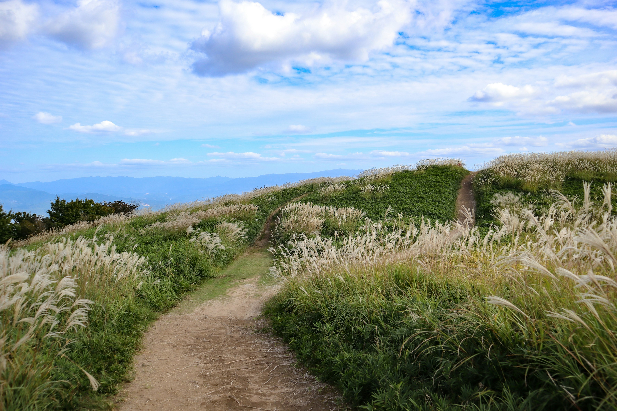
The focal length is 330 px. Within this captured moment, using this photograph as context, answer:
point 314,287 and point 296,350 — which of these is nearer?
point 296,350

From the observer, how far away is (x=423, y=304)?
4.16 m

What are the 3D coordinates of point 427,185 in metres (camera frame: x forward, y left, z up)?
(19.60, -7.05, 1.14)

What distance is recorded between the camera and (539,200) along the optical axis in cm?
1335

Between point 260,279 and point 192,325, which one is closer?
point 192,325

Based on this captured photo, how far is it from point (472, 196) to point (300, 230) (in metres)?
11.4

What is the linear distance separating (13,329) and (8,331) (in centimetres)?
15

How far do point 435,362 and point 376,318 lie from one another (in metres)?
1.09

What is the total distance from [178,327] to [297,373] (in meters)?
2.65

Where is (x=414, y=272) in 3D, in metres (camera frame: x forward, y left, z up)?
(4.96, -1.60, -1.02)

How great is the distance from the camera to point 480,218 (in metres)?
13.2

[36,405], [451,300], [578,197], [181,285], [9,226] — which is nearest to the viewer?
[36,405]

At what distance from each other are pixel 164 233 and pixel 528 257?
10.6m

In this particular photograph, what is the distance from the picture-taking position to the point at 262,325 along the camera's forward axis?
574 centimetres

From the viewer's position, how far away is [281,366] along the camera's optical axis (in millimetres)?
4274

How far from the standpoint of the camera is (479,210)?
1442 cm

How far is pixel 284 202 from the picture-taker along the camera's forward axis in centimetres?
1945

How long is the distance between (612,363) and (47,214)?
99.0 feet

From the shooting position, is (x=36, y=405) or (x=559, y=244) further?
(x=559, y=244)

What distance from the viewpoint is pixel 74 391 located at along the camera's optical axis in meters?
3.24

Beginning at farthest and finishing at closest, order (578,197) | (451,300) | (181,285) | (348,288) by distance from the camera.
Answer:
(578,197) > (181,285) > (348,288) > (451,300)

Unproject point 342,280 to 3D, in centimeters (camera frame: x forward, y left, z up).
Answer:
(475, -49, -109)

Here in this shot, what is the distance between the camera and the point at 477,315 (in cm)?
311
